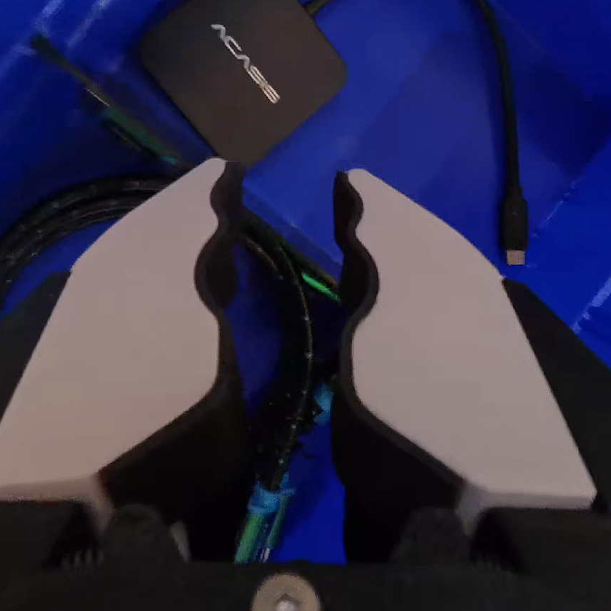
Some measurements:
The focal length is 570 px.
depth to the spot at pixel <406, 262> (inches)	3.8
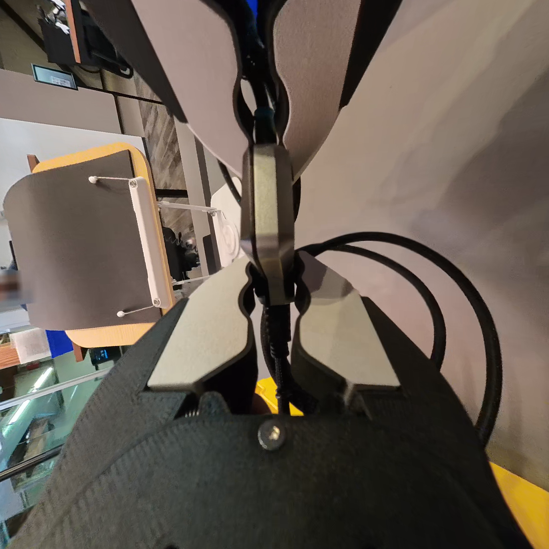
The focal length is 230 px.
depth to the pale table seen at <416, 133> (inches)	7.6
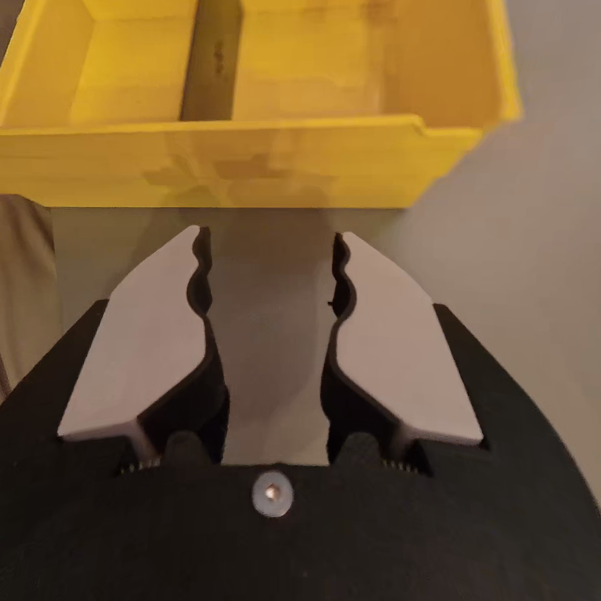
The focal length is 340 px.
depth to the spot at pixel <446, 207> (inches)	9.1
